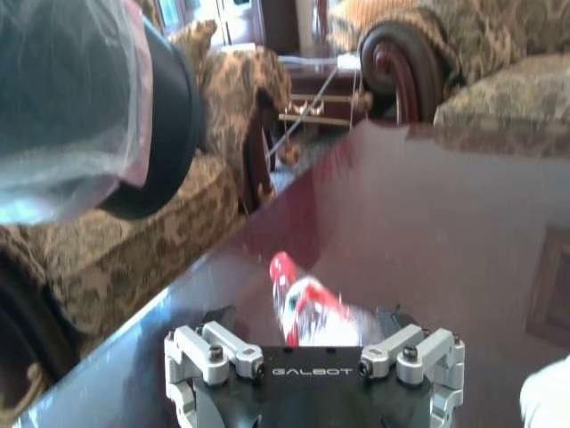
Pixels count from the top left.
Pixel [394, 59] or pixel [522, 256]: which one is farther away from the camera?
[1] pixel [522, 256]
[2] pixel [394, 59]
Answer: [2] pixel [394, 59]
Tell me the distance between the camera and pixel [337, 247].
[1] 975 mm
[2] 444 mm
Answer: [2] 444 mm
which one is more distant pixel [472, 268] or pixel [368, 84]
[1] pixel [472, 268]
[2] pixel [368, 84]
Answer: [2] pixel [368, 84]
distance from camera to pixel [452, 308]?
[1] 77 mm
[2] 160 mm
[3] 329 mm
[4] 678 mm
Answer: [3] 329 mm
